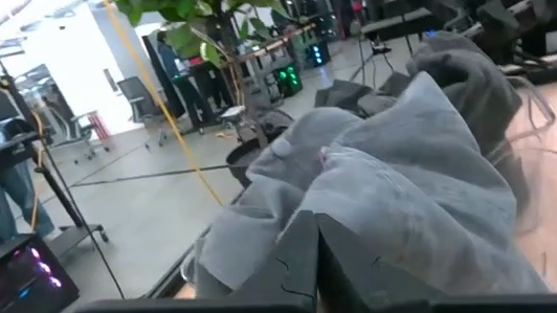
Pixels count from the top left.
1. Could you estimate how far the surface at (74, 7) is from the camera? Answer in a sentence.
Seen from the camera, the surface at (74, 7) lies at a depth of 4.23 m.
2. Looking at this photo, is the surface at (306, 26) farther from the camera than the surface at (27, 221)? Reply YES or NO.
YES
3. How far apart, point to point, are the surface at (306, 26) and the surface at (109, 107)? Answer in a sentence.
The surface at (306, 26) and the surface at (109, 107) sit about 2.81 m from each other.
4. Less than 0.2 m from the camera: is that where the surface at (228, 44) is? Reply YES or NO.
NO
